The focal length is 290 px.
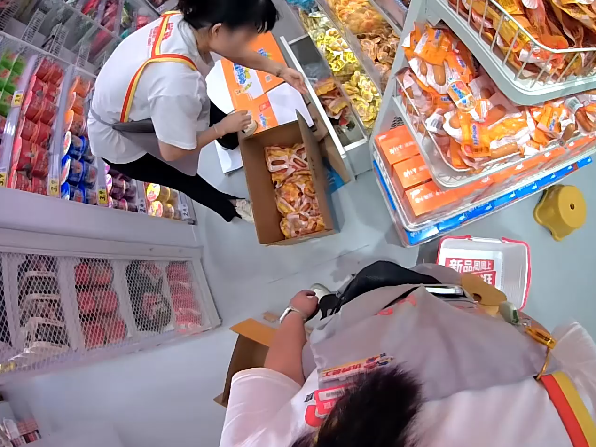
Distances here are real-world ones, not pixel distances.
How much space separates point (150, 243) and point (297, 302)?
934 millimetres

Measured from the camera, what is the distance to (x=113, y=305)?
92.5cm

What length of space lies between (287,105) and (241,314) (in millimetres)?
1216

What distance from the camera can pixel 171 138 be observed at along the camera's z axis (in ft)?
2.466

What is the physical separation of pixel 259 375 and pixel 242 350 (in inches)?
31.68

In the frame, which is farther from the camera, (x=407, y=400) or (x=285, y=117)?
(x=285, y=117)

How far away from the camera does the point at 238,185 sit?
1681mm

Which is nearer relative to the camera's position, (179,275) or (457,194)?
(457,194)

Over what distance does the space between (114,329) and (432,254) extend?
1.465m

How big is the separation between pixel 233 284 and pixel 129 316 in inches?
27.15

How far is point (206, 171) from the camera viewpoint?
1567 millimetres

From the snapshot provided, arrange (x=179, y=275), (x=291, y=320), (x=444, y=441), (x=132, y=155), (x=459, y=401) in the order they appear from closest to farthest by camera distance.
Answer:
(x=444, y=441) < (x=459, y=401) < (x=291, y=320) < (x=132, y=155) < (x=179, y=275)

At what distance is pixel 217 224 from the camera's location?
1655 millimetres

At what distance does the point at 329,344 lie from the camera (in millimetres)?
320

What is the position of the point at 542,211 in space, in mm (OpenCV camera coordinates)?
(1289, -82, 1128)

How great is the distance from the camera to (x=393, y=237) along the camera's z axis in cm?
141.2

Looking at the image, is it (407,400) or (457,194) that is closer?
(407,400)

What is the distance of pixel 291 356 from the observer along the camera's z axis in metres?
0.485

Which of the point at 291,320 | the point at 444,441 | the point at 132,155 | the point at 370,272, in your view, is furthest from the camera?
the point at 132,155

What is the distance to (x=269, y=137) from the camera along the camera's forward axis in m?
1.533

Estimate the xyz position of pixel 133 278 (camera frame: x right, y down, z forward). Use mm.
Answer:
(-727, 232, 1110)

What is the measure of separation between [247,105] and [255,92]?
96 mm

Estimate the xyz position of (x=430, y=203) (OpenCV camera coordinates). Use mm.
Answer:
(338, -54, 689)
